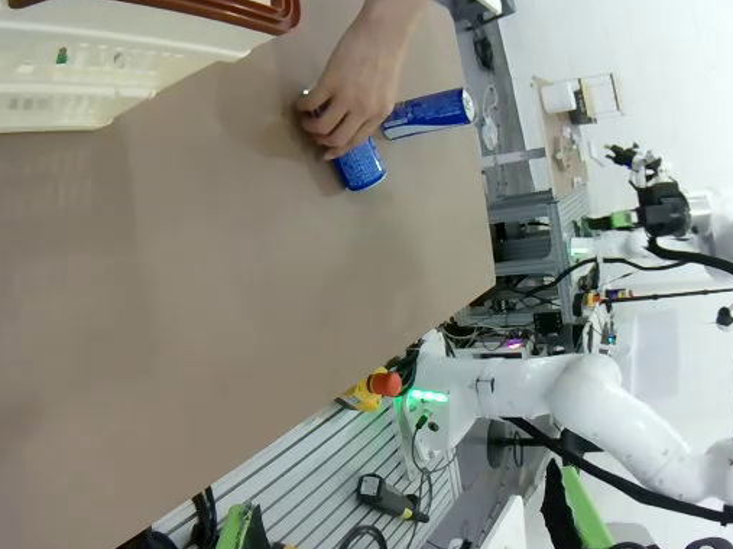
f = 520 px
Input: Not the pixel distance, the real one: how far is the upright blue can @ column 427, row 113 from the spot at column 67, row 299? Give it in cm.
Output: 57.6
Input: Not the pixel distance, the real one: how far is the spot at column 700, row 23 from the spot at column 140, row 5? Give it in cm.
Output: 418.5
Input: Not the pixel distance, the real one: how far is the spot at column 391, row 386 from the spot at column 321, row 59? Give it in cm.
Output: 52.6
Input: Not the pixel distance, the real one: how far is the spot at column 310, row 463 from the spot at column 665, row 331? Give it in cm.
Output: 247.4
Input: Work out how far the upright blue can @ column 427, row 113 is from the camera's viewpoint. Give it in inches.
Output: 30.0
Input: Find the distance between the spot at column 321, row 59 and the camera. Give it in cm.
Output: 72.3
